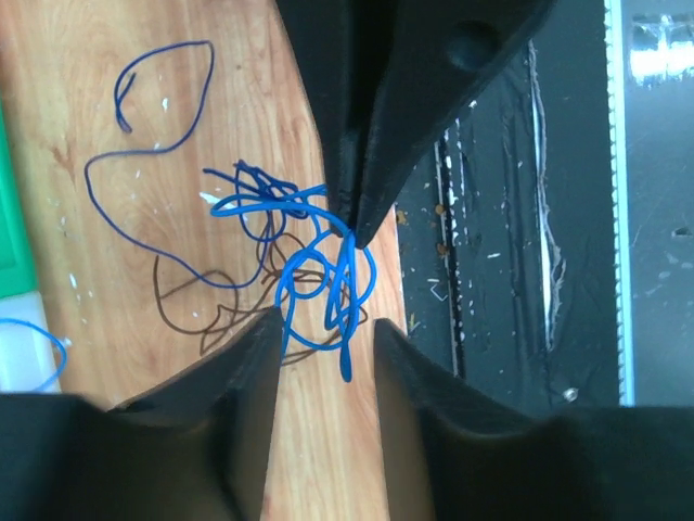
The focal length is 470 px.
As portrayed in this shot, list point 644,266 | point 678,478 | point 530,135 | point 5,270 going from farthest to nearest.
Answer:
point 644,266 > point 530,135 > point 5,270 > point 678,478

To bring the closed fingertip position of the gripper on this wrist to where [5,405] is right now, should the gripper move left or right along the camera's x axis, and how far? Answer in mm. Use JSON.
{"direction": "left", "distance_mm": 19}

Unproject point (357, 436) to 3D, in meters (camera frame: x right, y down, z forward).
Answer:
(0.007, 0.124, 0.329)

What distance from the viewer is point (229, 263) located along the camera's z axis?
0.302 m

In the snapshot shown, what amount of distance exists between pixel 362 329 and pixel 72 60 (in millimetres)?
247

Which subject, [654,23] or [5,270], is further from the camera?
[654,23]

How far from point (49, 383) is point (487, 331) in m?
0.281

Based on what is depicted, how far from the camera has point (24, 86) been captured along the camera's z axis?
272 millimetres

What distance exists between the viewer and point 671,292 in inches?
13.74

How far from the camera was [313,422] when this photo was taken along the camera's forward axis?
0.323 m

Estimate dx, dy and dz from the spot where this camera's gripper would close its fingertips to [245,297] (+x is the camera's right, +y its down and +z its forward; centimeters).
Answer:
(-6.0, 0.5, 15.7)

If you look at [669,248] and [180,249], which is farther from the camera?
[669,248]

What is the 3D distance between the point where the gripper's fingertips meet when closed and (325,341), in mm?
171

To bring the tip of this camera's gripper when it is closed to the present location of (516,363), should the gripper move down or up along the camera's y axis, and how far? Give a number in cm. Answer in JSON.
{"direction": "down", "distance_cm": 5.4}

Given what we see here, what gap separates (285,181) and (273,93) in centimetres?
5.5

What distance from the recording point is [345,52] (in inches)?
3.15

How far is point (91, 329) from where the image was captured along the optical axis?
0.293 meters

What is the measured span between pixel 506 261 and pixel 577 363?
0.093m

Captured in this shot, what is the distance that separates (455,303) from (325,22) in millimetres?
279

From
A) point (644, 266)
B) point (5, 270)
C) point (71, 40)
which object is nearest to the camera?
point (5, 270)

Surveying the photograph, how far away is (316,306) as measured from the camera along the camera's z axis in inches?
12.37

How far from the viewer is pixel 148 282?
0.970 ft

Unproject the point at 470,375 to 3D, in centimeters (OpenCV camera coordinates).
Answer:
(8.8, 8.2, 33.7)

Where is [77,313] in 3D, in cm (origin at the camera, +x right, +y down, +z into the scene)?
(-17.2, 3.4, 29.1)

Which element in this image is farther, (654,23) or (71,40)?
(654,23)

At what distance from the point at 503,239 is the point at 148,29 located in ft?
0.871

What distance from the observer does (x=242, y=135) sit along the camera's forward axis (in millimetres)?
294
